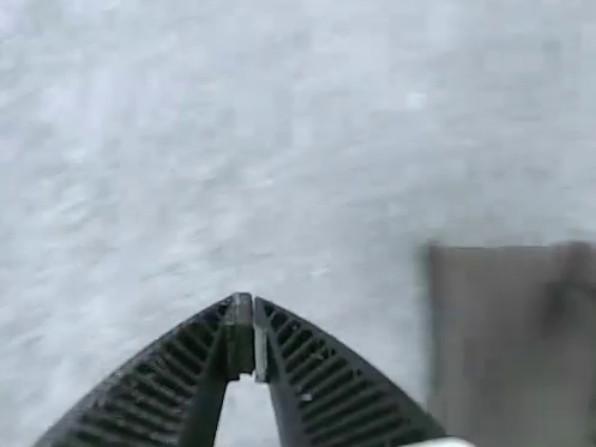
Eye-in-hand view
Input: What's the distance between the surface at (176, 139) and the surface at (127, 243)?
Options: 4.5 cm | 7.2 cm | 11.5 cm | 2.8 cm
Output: 4.5 cm
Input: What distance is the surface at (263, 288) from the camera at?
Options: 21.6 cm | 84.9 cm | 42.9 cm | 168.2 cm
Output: 21.6 cm
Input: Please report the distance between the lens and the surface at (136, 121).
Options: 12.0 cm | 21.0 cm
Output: 21.0 cm
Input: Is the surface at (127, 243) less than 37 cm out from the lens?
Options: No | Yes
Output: Yes
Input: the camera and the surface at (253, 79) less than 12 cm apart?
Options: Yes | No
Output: No
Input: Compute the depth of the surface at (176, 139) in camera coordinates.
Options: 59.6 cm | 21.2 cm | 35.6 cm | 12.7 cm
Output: 21.2 cm
